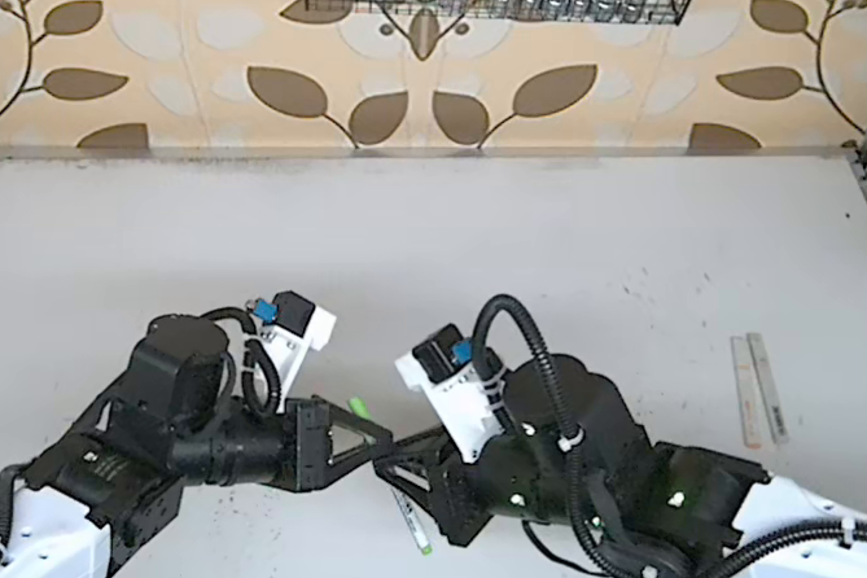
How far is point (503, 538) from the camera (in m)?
0.690
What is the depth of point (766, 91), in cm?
119.7
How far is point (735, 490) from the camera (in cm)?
56.9
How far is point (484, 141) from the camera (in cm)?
127.3
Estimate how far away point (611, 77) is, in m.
1.189
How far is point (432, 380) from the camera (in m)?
0.683
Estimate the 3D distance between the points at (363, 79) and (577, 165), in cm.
29.5
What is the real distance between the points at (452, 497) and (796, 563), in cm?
22.7
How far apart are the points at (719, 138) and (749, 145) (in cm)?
4.2
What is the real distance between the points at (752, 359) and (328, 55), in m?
0.603
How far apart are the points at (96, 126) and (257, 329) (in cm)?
63.3
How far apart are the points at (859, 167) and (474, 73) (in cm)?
52.7
